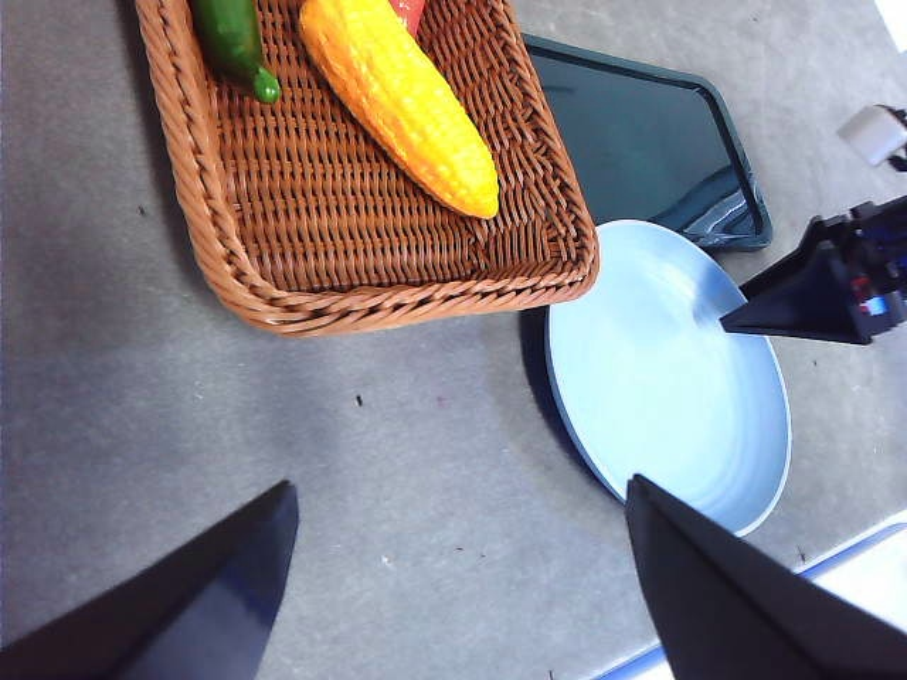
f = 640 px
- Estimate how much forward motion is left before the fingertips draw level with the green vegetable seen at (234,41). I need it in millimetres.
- Estimated 209 mm.
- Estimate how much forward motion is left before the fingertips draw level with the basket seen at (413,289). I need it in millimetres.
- Estimated 146 mm.
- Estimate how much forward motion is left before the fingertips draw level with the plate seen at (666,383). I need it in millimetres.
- Estimated 276 mm.
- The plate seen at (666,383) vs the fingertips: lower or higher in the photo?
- In the photo, the plate seen at (666,383) appears higher than the fingertips.
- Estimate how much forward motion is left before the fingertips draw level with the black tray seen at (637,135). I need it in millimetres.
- Estimated 413 mm.
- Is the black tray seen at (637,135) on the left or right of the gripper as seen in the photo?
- Right, that's it.
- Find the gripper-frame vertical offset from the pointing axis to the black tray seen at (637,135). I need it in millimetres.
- The gripper should go 46 mm up.
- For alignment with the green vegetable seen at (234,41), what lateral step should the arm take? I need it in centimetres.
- Probably 10.2 cm to the left.
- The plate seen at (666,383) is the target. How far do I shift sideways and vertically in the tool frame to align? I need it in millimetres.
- The gripper should go 130 mm to the right and 101 mm down.
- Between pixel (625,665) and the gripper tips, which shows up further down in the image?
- In the image, pixel (625,665) appears further down.
